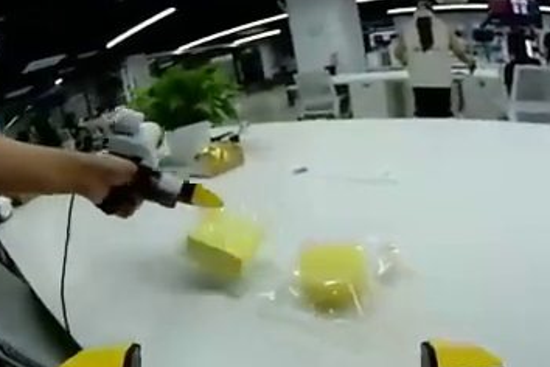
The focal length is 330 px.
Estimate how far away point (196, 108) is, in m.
0.939
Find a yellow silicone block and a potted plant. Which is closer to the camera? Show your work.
Yellow silicone block: pixel (222, 246), depth ≈ 40.2 cm
Potted plant: pixel (185, 100), depth ≈ 93.2 cm
Compare the depths: 40.2 < 93.2
Closer: yellow silicone block
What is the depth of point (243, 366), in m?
0.287
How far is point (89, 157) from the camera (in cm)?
38.4
